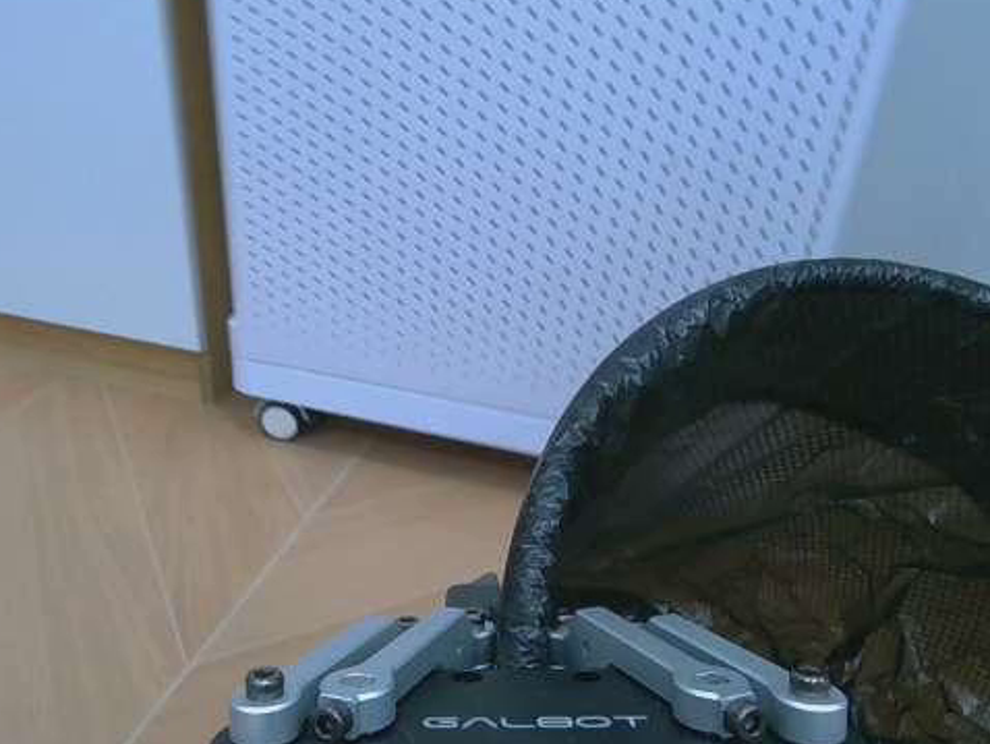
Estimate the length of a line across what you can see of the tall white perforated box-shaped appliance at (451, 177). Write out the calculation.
Real size ≈ 53.7 cm
Opposite edges: (226, 177), (850, 177)
Size in the image = 850 - 226 = 624 px
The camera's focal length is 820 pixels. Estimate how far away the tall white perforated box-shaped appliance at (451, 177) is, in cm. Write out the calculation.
Distance from the camera = focal length * real size / size in the image = 820 * 53.7 / 624 = 70.6 cm
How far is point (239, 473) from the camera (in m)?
0.835
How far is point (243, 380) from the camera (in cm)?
86.5
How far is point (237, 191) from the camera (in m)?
0.766
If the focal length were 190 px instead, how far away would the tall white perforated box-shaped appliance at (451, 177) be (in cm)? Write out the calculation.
Distance from the camera = focal length * real size / size in the image = 190 * 53.7 / 624 = 16.4 cm
